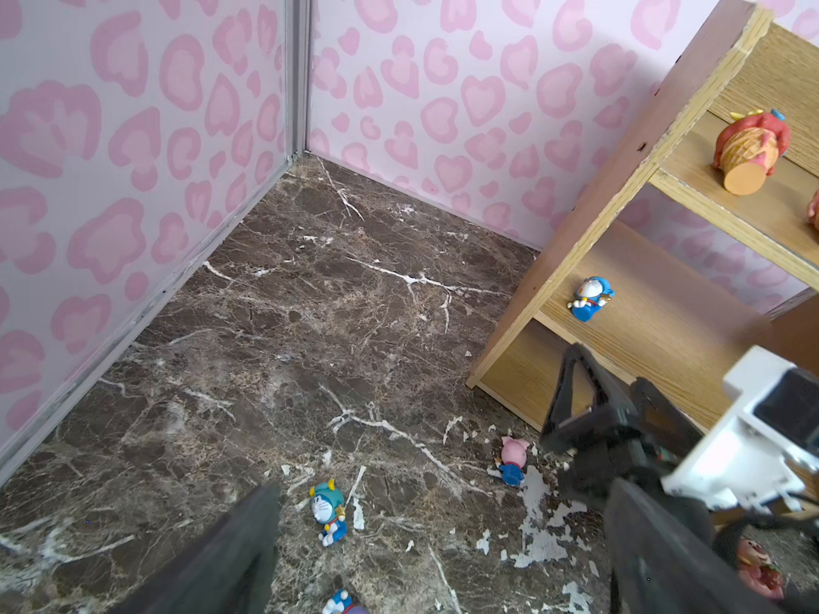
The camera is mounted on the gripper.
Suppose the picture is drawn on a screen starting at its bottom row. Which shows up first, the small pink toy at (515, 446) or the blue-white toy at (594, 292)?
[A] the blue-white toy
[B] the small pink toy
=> B
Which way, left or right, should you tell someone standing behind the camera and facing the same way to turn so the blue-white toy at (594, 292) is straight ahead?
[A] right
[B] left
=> A
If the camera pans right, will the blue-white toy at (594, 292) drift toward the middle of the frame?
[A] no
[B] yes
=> B
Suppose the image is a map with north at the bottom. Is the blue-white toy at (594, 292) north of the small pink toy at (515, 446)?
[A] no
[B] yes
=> A
